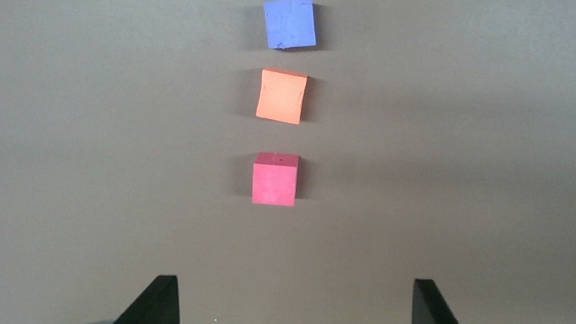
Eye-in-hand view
Along the gripper's forward direction, how far do the fingertips have left to the purple cube at 290,17? Use a full sentence.
Answer: The approach depth from the fingertips to the purple cube at 290,17 is about 36.1 centimeters.
Under 20 centimeters from my fingertips to the pinkish-red block at 275,169? Answer yes or no.
Answer: no
from the fingertips, is the orange block at 282,87 under 90 centimeters away
Answer yes or no.
Answer: yes
